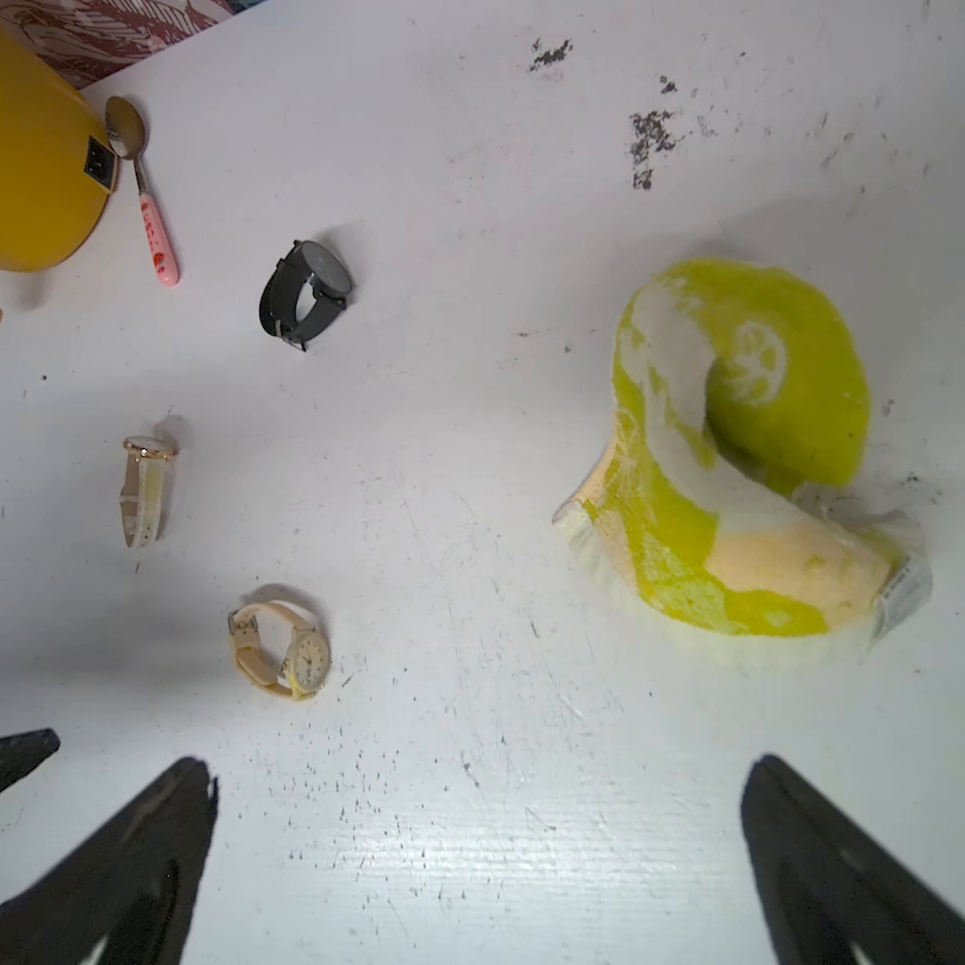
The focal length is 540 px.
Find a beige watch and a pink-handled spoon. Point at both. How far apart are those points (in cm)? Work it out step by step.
Beige watch: pixel (145, 488), depth ≈ 37.2 cm
Pink-handled spoon: pixel (145, 193), depth ≈ 43.9 cm
Offset in the image plane ≈ 22.6 cm
Depth offset = 43.9 − 37.2 = 6.7 cm
Total distance = √(offset in the image plane² + depth offset²) = √(22.6² + 6.7²) = 23.6 cm
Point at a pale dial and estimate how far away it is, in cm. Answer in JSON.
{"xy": [309, 661], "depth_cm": 32.4}
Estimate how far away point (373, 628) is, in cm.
33.3
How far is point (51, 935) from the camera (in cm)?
6.1
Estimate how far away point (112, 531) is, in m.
0.410
